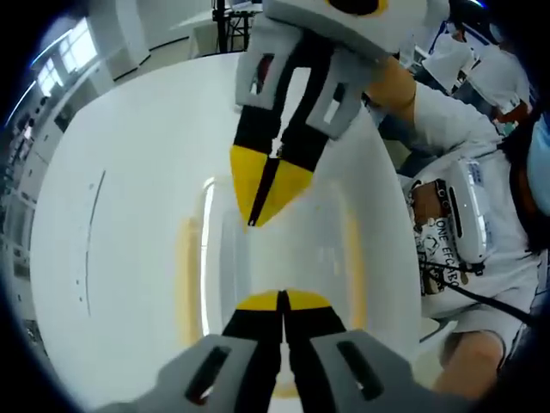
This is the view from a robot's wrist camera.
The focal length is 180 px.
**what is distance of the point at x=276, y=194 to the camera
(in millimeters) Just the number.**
106

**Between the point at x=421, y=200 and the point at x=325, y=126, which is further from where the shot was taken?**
point at x=421, y=200

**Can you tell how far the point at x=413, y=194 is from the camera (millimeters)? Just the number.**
271

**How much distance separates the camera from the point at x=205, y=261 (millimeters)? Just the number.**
201

